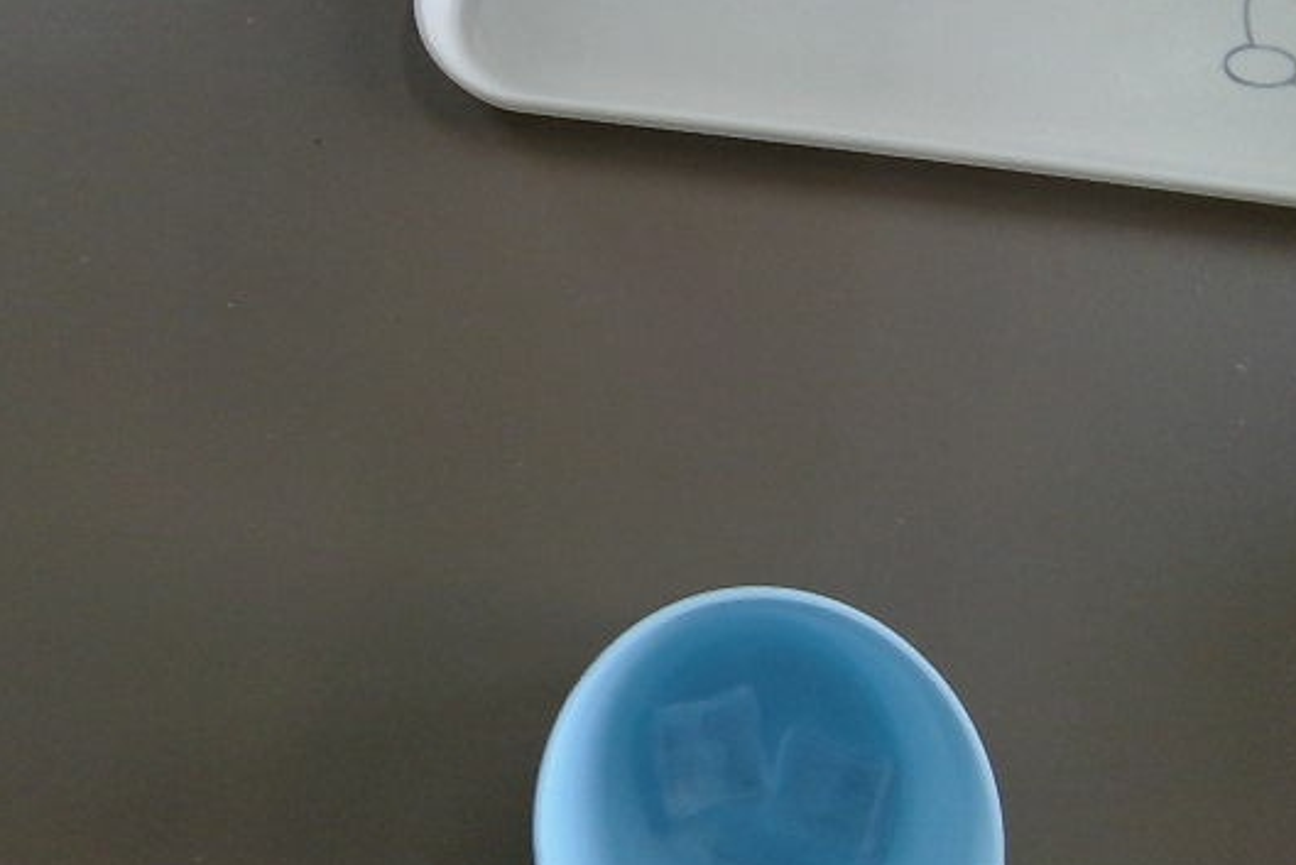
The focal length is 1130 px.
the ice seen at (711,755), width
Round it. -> 1 in.
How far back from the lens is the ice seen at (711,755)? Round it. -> 10 in.
